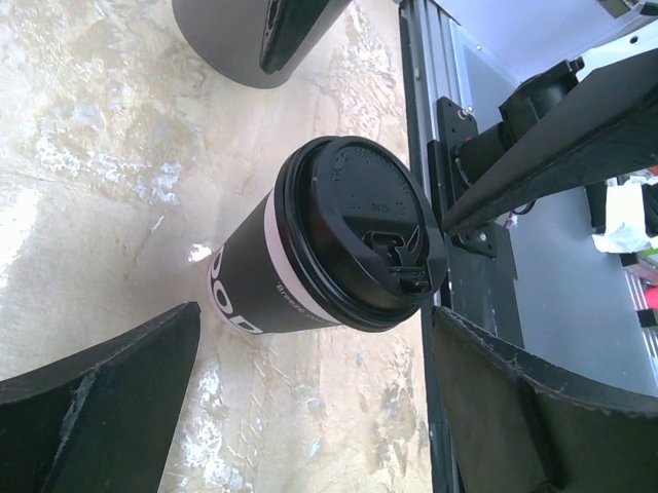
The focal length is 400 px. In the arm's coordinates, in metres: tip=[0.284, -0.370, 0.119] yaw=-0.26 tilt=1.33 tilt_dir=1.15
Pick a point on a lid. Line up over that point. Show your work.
Lid: pixel (375, 238)
Spot straight below the gripper: (313, 315)
Gap right in the image ≈ 0.019 m
Gap up in the image ≈ 0.031 m
Image right, in the arm's axes = (cos(yaw), sin(yaw)) = (cos(-0.26), sin(-0.26)) = (0.966, -0.257)
Image up, in the arm's axes = (-sin(yaw), cos(yaw)) = (0.257, 0.966)
Move = gap right × image right + gap up × image up = 0.019 × (0.966, -0.257) + 0.031 × (0.257, 0.966) = (0.026, 0.025) m
New position = tip + move = (0.284, -0.370) + (0.026, 0.025) = (0.310, -0.345) m
Length of the move = √(0.026² + 0.025²) = 0.036 m
Lined up to begin with (within 0.02 m)? 0.036 ≥ 0.02, so no
